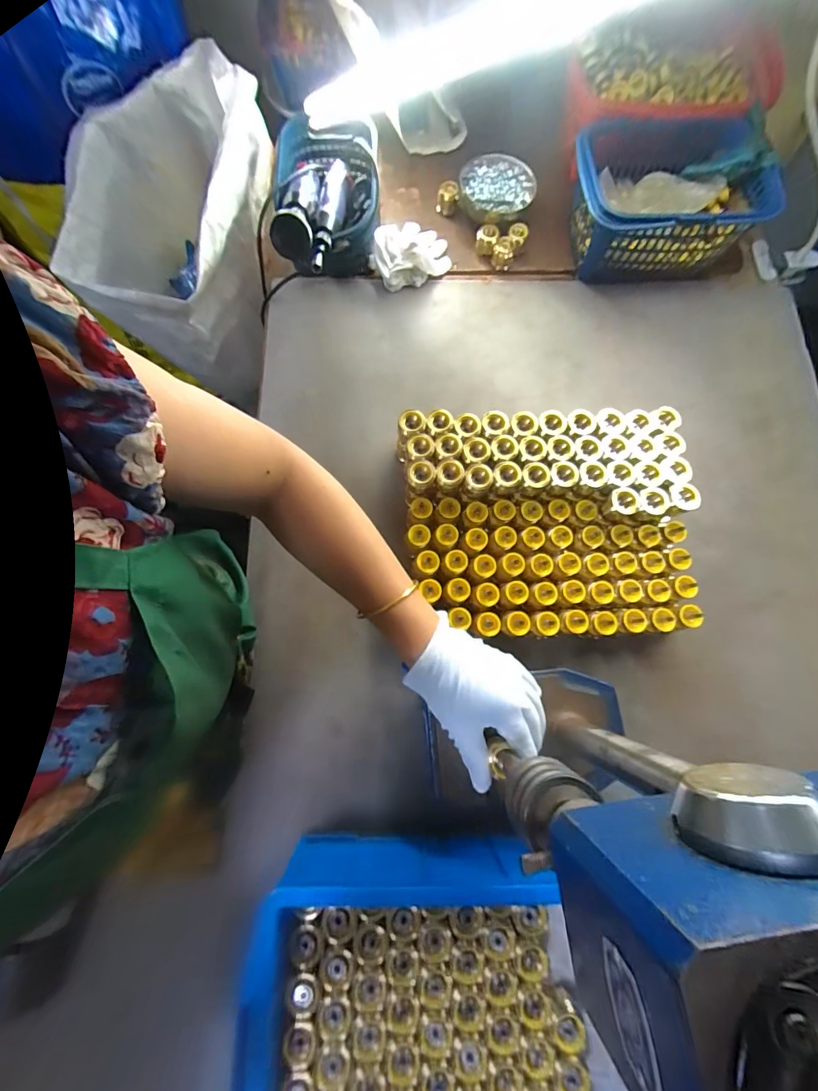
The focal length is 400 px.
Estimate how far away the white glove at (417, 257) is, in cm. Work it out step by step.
Endpoints: (372, 261), (451, 261)
True span ≈ 11.6 cm
Span in the image = 451 − 372 = 79 px
Depth = focal length × true span / span in the image = 400 × 11.6 / 79 = 58.7 cm
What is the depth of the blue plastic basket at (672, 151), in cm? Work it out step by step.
Endpoints: (571, 202), (785, 202)
True span ≈ 30.5 cm
Span in the image = 785 − 571 = 214 px
Depth = focal length × true span / span in the image = 400 × 30.5 / 214 = 57.0 cm
